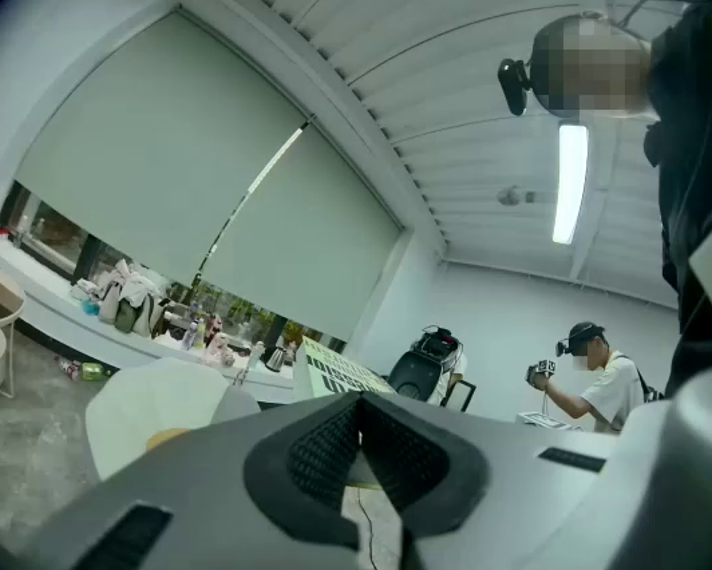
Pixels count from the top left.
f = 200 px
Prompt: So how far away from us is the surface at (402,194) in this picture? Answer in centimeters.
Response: That's 220.2 centimeters.

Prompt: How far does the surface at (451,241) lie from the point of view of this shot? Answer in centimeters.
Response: I'd say 297.0 centimeters.

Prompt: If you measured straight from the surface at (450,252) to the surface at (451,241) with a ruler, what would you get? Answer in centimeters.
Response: ~18.0 centimeters

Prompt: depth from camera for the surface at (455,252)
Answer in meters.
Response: I'd say 3.015 meters.

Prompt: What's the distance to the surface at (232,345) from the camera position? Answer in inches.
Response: Approximately 62.5 inches.

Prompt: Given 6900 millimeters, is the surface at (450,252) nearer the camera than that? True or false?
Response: true

